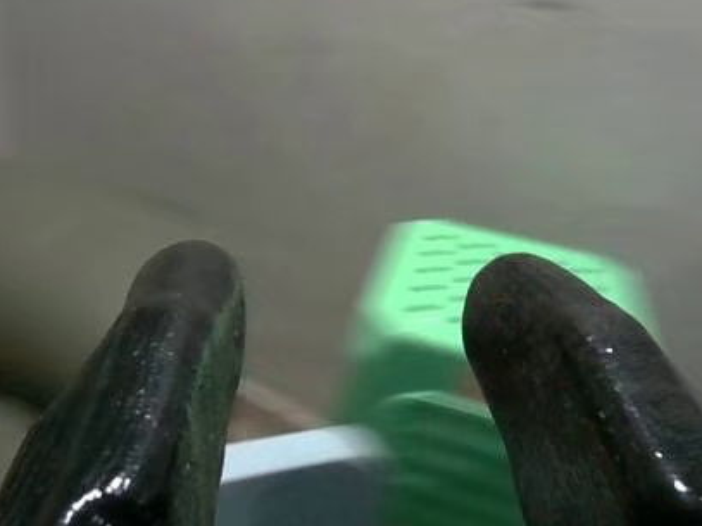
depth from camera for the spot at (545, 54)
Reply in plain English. Roughly 84.4 cm.
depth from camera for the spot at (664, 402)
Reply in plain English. Roughly 6.6 cm.
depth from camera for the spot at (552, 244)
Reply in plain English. Roughly 92.4 cm.
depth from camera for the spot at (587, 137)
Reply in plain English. Roughly 86.0 cm.
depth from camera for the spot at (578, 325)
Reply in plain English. Roughly 7.7 cm.
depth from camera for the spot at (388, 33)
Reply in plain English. Roughly 91.0 cm.
